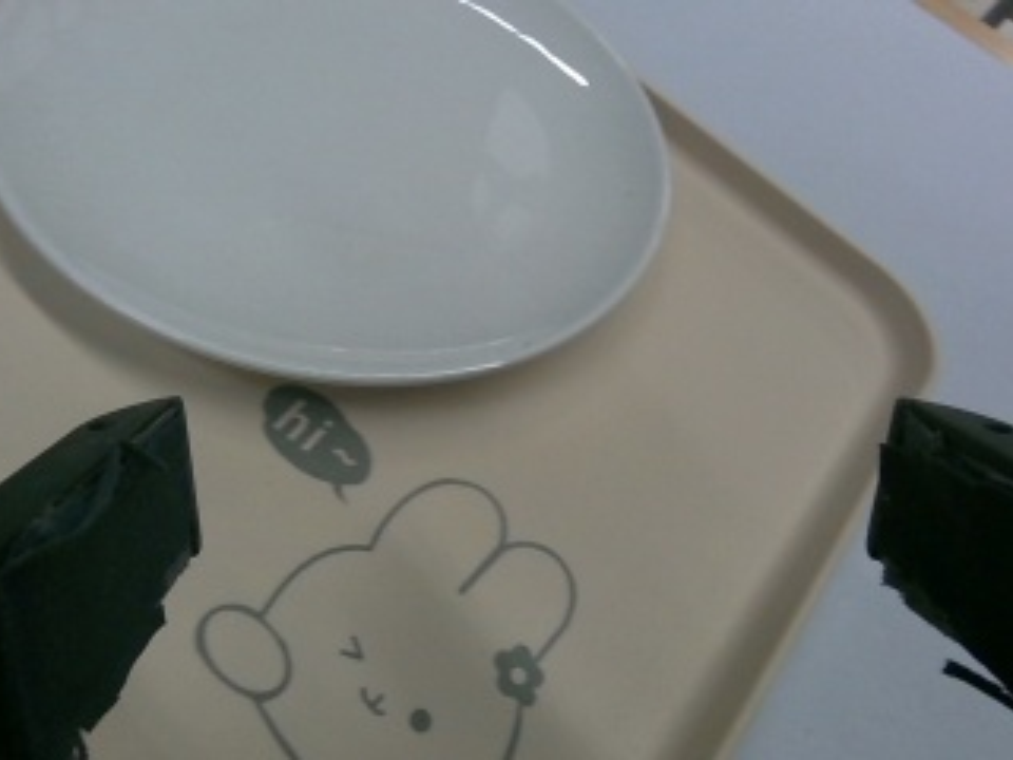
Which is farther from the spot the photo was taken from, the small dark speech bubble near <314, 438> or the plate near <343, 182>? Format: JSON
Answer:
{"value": "plate"}
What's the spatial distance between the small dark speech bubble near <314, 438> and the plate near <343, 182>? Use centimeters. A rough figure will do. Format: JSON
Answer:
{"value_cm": 9}
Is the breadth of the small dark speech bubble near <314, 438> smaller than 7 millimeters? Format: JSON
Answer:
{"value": false}
